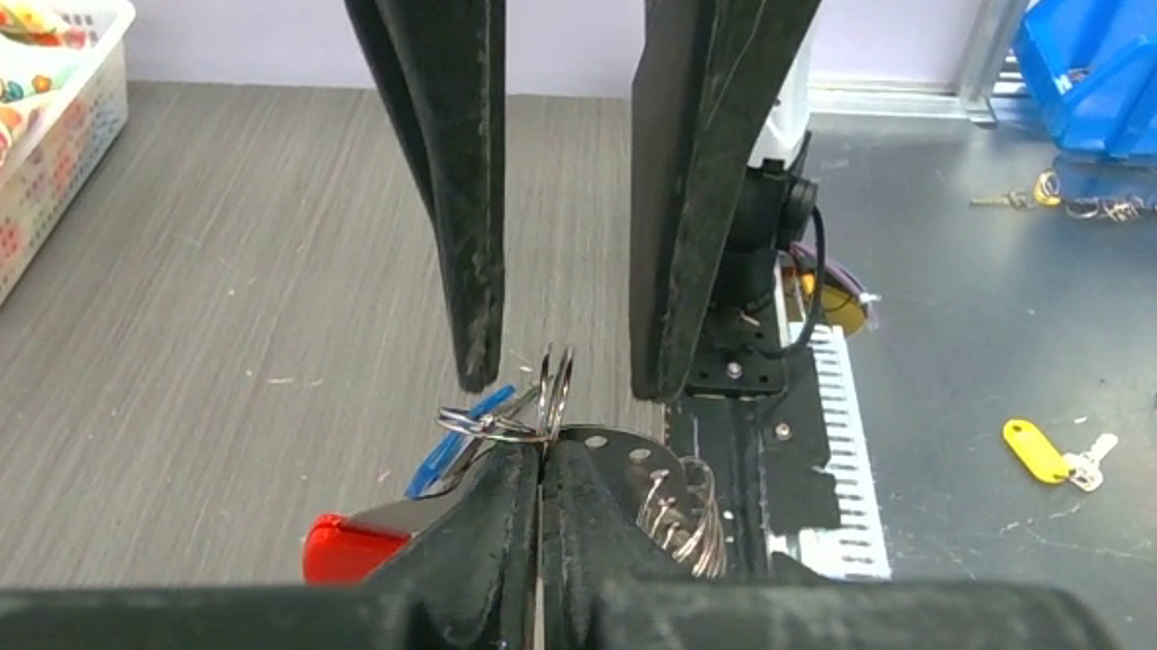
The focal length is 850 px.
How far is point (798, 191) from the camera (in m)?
0.52
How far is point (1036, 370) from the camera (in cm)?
58.4
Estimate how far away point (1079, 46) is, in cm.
80.6
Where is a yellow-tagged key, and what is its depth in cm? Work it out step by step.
Pixel: (1038, 454)
Endpoints: (1008, 421), (1061, 481)
Apparent span = √((1061 − 1008)² + (481 − 421)²) = 80 px
Actual span ≈ 4.8 cm
Distance from the camera = focal length × actual span ÷ apparent span = 850 × 4.8 ÷ 80 = 51.0 cm
